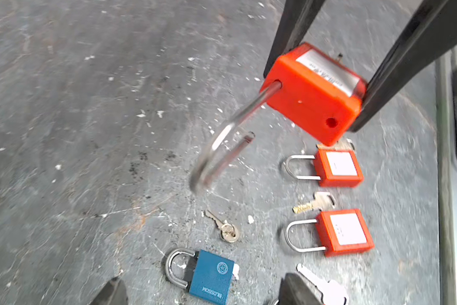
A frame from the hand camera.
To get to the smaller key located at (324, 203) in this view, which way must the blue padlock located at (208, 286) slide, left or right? Right.
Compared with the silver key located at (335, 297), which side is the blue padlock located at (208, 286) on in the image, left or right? Left.
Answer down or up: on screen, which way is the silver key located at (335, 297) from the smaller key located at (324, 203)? Down.
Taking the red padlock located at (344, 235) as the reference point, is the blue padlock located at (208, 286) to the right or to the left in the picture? Left.
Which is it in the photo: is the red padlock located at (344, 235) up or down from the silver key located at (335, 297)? Up.
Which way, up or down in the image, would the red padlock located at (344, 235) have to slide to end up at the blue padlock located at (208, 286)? Down.
